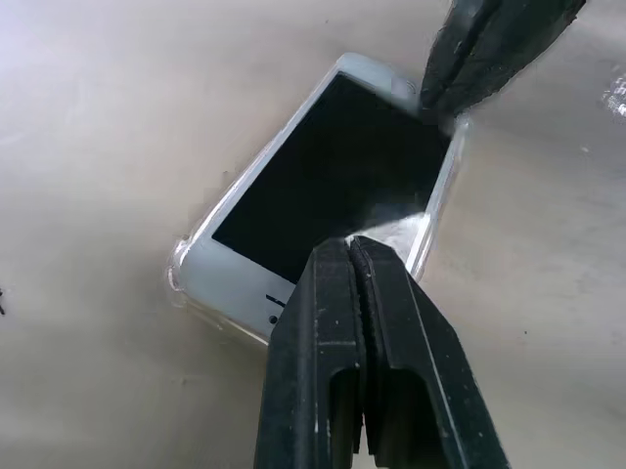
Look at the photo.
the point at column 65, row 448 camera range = 8 centimetres
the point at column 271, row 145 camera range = 13 centimetres
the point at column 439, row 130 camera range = 14 centimetres
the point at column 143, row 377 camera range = 9 centimetres
